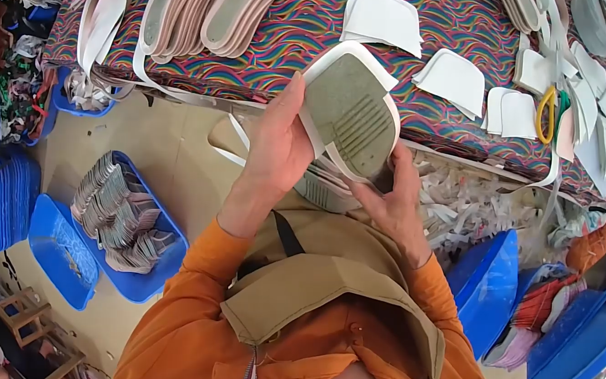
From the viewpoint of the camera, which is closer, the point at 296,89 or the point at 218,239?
the point at 296,89

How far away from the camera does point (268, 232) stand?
437mm

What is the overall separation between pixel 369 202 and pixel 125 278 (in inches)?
51.61

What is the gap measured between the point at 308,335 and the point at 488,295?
135.8cm

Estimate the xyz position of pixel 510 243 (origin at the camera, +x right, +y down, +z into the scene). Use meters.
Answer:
(0.909, 0.266, 0.959)

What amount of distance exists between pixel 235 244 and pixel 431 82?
356 millimetres

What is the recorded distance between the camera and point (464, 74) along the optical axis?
0.357m

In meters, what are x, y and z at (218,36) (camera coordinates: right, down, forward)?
(-0.113, -0.206, 0.326)

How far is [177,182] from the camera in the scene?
1149 millimetres

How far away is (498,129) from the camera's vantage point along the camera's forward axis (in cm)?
37.1

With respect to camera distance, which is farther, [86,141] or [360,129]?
[86,141]

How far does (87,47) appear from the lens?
358 mm

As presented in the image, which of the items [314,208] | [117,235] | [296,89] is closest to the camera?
[296,89]

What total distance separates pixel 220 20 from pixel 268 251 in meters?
0.338

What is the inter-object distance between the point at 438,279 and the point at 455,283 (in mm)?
638

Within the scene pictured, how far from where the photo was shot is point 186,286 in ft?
1.021

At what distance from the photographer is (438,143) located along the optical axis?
0.443 m

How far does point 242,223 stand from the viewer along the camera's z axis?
31.9 cm

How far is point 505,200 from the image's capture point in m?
1.087

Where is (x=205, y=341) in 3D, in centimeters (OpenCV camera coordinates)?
(-7.7, 12.7, 19.6)

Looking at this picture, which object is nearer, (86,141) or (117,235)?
(117,235)

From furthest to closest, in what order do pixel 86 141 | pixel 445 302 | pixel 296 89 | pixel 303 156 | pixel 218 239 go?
pixel 86 141 > pixel 445 302 > pixel 218 239 > pixel 303 156 > pixel 296 89

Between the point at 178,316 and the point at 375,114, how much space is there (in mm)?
288
